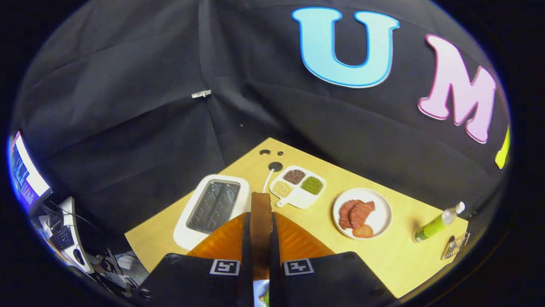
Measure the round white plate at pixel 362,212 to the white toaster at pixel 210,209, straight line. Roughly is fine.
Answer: Looks like 412 mm.
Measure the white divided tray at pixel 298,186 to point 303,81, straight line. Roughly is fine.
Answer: Looks like 414 mm.
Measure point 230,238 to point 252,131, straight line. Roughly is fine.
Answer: Looks like 863 mm.
